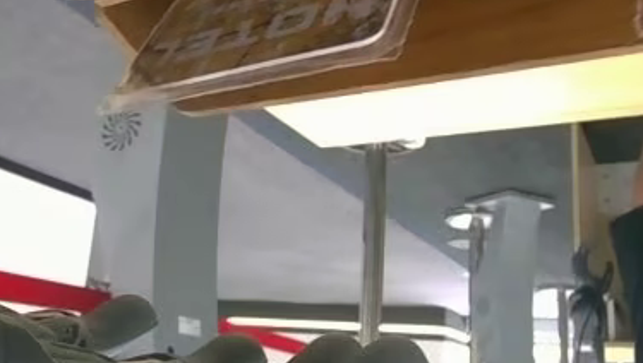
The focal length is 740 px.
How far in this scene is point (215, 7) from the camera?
13.8 centimetres

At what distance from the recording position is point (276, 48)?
0.385ft

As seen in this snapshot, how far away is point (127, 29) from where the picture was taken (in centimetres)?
17.0

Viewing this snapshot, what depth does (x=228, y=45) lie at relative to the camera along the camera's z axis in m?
0.125

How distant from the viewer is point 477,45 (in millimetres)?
142
